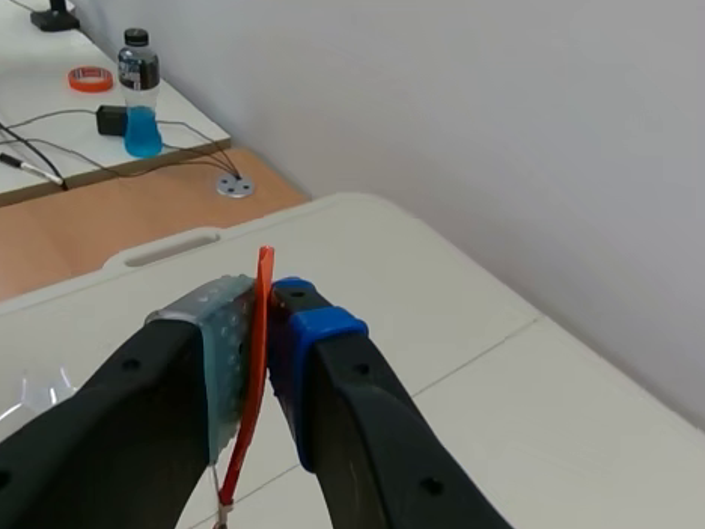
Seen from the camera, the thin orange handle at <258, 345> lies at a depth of 12.1 cm.
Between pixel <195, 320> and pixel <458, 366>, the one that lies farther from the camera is pixel <458, 366>.
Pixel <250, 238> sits 62.3 cm from the camera.
